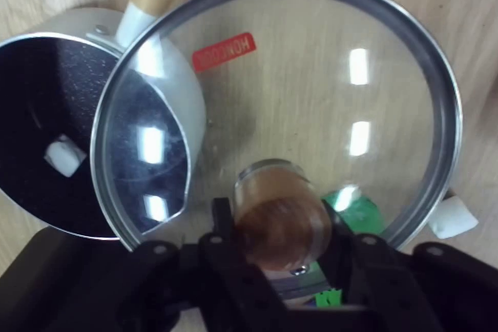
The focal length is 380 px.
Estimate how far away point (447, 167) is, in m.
0.179
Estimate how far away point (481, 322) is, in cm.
10.5
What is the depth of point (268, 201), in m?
0.141
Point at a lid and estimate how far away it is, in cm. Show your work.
Location: (301, 78)
Opposite edges: (95, 120), (460, 118)
Size in the image = sqrt((460 - 95)**2 + (120 - 118)**2) = 365 px
Real size ~ 16.8 cm
Distance = focal length * real size / size in the image = 380 * 16.8 / 365 = 17.5 cm
